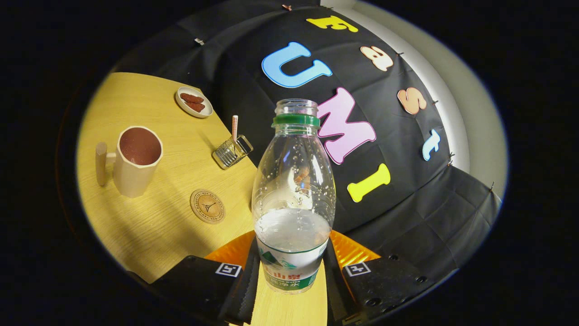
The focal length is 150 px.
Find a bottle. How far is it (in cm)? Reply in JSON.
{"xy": [293, 194], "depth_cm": 8.7}
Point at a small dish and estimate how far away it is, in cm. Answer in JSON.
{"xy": [193, 102], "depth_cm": 47.2}
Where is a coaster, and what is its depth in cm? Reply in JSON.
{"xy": [207, 206], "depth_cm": 27.6}
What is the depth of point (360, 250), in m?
0.09
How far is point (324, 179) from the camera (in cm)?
9.3
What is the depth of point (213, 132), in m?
0.54
